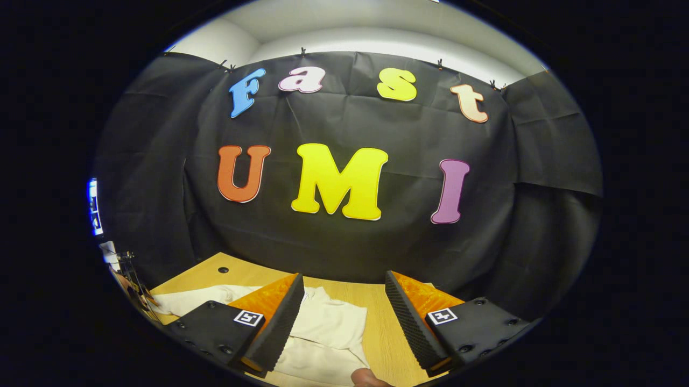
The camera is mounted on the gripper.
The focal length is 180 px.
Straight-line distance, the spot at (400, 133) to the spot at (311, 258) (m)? 0.729 meters.
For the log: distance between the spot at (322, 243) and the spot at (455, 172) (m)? 0.672 meters.
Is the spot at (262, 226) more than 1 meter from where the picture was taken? No.
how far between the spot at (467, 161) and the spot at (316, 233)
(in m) 0.763 meters.
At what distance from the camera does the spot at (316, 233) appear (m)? 0.707 meters.
